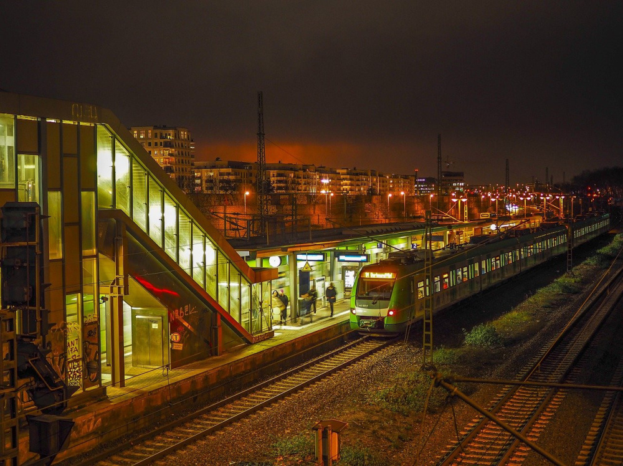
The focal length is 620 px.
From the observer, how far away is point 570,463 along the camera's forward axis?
36.9ft

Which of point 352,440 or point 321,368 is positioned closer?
point 352,440

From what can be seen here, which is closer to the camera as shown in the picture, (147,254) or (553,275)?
(147,254)

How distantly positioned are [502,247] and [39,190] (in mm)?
24112

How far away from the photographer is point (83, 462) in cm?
1118

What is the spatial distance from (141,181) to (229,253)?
13.0 ft

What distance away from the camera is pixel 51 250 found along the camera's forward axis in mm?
12945

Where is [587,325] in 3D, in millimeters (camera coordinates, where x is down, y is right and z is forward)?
(3592, 10728, 24078)

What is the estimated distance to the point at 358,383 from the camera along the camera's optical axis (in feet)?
52.7

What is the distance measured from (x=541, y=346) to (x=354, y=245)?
8250 mm

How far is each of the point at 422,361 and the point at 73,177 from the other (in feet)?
34.8

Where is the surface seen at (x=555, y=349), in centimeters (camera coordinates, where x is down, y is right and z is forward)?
(380, 793, 2016)

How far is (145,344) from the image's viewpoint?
1656cm

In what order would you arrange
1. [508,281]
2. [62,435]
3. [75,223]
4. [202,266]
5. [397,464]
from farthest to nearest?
1. [508,281]
2. [202,266]
3. [75,223]
4. [397,464]
5. [62,435]

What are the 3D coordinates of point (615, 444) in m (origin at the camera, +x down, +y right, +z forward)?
(4.13, 5.93, 12.12)

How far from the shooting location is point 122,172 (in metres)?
14.9

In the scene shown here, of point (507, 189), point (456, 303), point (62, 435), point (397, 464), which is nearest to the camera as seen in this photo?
point (62, 435)

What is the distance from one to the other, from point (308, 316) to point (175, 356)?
26.8 ft

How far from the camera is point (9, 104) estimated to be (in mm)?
11883

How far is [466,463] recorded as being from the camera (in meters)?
11.1

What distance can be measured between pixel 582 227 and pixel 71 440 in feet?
174

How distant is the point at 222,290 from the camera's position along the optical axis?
18.4 meters

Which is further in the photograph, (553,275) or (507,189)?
(507,189)
